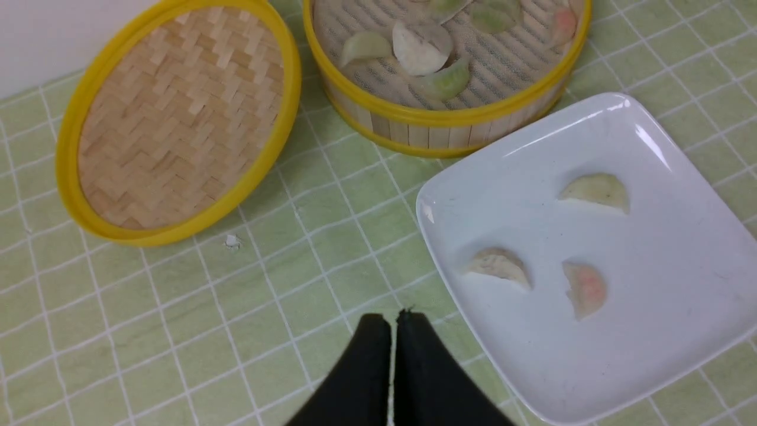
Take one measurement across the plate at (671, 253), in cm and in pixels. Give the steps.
Physical span ≈ 23.8 cm
Opposite edges: (525, 128), (667, 383)
Span in pixels = √((667 - 525)² + (383 - 128)²) = 292 px
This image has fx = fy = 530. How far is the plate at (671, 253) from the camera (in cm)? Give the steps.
Distance = focal length × physical span / span in pixels = 530 × 23.8 / 292 = 43.2 cm
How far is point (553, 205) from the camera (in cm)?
47.3
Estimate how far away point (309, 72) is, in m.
0.546
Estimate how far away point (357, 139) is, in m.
0.516
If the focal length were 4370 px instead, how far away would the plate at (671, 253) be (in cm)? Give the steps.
Distance = focal length × physical span / span in pixels = 4370 × 23.8 / 292 = 356.2 cm
